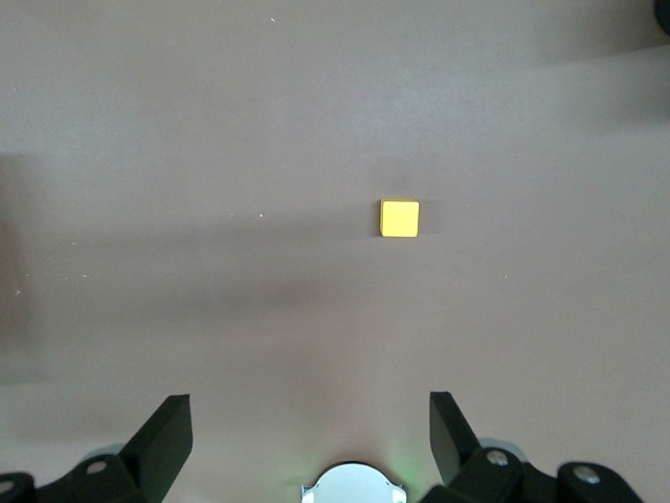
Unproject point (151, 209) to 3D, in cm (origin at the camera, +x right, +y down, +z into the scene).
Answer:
(-29.0, -6.9, 62.9)

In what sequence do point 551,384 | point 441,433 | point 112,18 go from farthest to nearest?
1. point 551,384
2. point 112,18
3. point 441,433

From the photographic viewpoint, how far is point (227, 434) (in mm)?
720

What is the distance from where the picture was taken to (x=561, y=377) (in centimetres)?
66.4

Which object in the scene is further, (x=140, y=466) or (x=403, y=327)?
(x=403, y=327)

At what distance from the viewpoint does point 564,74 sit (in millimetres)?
557

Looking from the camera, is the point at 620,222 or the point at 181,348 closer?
the point at 620,222

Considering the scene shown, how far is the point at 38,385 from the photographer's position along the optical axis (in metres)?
0.714

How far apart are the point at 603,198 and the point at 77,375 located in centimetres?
90.7

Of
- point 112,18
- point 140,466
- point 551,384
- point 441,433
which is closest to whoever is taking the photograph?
point 140,466

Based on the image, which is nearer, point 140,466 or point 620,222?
point 140,466

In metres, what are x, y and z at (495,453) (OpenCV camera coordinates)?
(0.041, 0.052, 0.104)

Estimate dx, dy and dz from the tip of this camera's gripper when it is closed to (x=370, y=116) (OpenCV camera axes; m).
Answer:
(0.058, -0.256, 0.418)

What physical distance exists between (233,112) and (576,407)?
72.7 centimetres

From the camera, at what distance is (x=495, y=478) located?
0.097 meters

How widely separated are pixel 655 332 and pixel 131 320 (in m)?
0.853

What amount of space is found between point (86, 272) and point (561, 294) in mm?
765

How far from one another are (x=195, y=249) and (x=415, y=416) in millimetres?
462

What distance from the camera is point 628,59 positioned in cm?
54.8

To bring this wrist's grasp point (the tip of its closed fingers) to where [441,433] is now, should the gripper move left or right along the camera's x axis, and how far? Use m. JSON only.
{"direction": "right", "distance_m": 0.046}

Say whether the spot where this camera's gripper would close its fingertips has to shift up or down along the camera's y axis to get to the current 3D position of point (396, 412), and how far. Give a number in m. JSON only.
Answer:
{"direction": "down", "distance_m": 0.213}

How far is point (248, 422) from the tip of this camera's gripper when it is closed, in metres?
0.616

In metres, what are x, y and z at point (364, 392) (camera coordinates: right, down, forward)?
(0.046, 0.236, 0.687)

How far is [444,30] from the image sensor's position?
0.551 meters

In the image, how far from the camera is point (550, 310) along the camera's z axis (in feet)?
2.092

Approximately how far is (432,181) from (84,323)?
61.9 cm

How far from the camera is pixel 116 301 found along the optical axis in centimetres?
66.9
